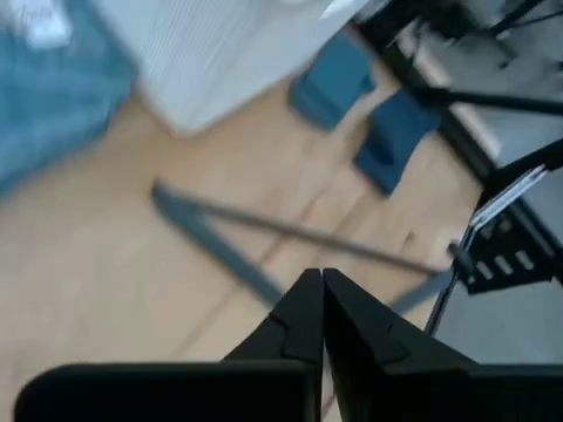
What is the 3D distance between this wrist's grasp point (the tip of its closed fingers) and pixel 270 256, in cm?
31.9

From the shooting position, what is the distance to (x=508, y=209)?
73.4cm

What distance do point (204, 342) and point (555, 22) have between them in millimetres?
5284

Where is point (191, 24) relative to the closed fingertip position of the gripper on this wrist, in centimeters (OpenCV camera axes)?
(-8.2, -16.9, 19.3)

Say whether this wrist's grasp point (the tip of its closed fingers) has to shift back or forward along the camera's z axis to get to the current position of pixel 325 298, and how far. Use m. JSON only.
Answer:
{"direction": "back", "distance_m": 0.022}

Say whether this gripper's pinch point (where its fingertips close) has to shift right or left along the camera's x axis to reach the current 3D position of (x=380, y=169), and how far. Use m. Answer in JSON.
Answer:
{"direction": "right", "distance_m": 0.137}

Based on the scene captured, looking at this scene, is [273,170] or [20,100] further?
[273,170]

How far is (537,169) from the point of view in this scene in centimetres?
65.8

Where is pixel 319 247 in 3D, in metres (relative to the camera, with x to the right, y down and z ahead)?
(0.047, 0.046, 0.467)

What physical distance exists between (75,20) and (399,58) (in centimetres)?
55.2

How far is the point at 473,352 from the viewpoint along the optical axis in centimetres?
187.8

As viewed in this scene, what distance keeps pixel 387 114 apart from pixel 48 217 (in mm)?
497

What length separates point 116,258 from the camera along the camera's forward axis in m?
0.34

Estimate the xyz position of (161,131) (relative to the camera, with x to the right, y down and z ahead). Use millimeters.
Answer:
(-129, -85, 410)

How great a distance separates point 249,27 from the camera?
0.896ft

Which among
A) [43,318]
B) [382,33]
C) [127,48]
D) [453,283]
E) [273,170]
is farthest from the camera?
[382,33]

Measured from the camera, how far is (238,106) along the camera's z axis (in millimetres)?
482

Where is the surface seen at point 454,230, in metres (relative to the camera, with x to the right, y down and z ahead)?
(0.289, 0.033, 0.630)

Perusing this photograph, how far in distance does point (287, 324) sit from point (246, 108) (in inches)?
17.51

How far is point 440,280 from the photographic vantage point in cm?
55.2

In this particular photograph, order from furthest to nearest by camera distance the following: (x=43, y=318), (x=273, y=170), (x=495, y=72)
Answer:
(x=495, y=72), (x=273, y=170), (x=43, y=318)

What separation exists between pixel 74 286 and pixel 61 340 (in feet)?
0.14

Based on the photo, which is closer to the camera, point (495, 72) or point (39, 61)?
point (39, 61)

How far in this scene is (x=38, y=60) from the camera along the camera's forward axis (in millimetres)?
324

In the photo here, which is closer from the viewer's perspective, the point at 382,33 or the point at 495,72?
the point at 382,33

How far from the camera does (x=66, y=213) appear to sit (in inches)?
13.04

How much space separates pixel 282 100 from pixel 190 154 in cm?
17.3
